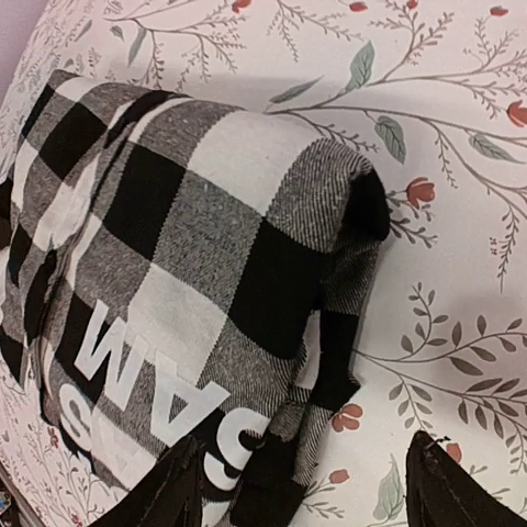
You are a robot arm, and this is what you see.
What translation, sideways and vertical only, points the jaws at the cloth seen at (184, 227), in millimeters? Reply in plain English. Approximately 40 mm to the left and 45 mm up.
how far ahead of the gripper tips is the cloth seen at (184, 227) along its axis
Answer in millimeters. Reply in plain English. Something like 54 mm.
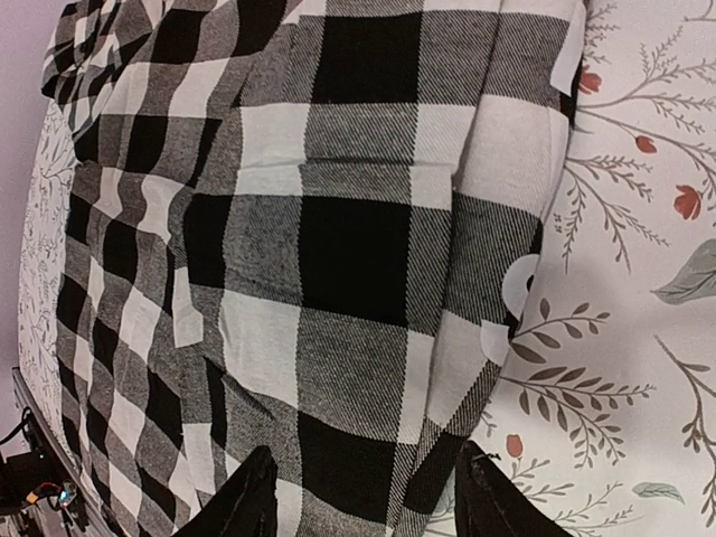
What translation, sideways and vertical only, points the jaws at the cloth seen at (304, 228), in millimeters? Reply in plain English. Approximately 20 mm to the left and 43 mm up.
how far ahead of the gripper tips is the cloth seen at (304, 228) along its axis
Answer in millimeters. Reply in plain English. Something like 62 mm.
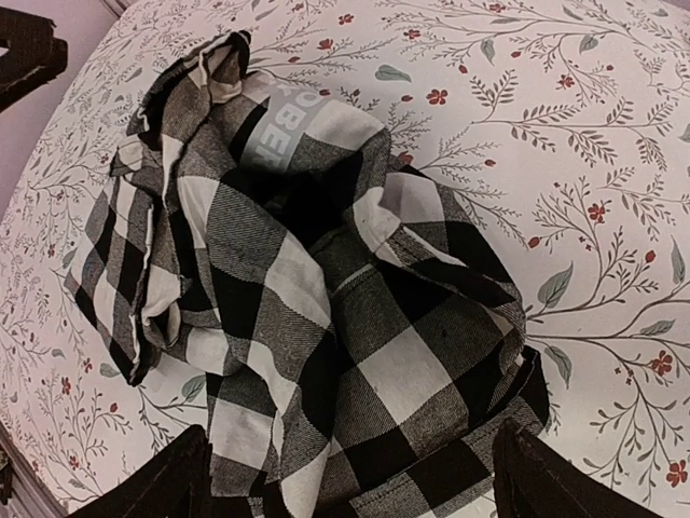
What translation, sideways and vertical only, points the jaws at the cloth seen at (262, 247), in millimeters? Reply in plain English. Approximately 39 mm to the left and 21 mm up.
how far ahead of the gripper tips is the cloth seen at (262, 247) along its axis
Answer in millimeters. Reply in plain English. Something like 88 mm.
